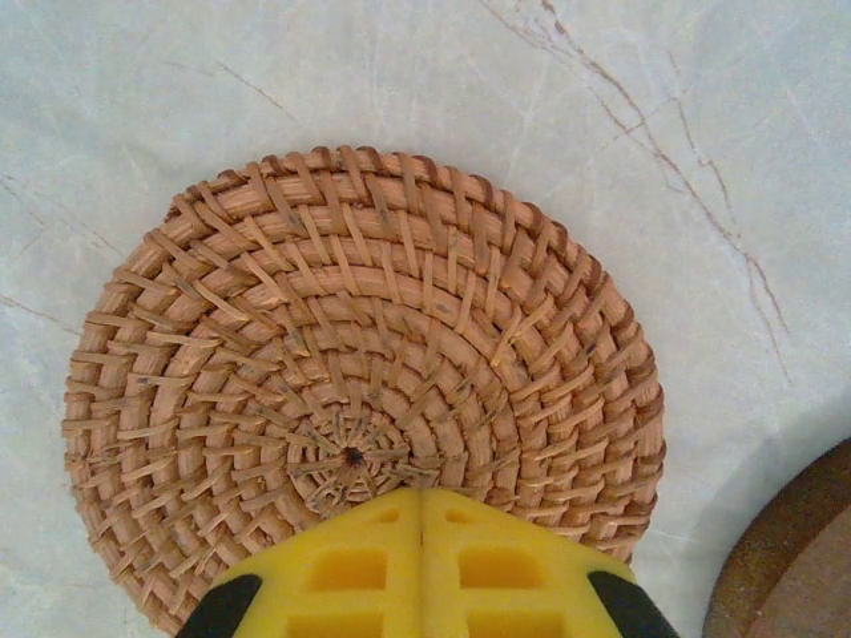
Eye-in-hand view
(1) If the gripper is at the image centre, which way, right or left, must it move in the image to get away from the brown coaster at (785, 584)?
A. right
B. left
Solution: B
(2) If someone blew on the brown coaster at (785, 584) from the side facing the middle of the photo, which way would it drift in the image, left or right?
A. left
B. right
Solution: B
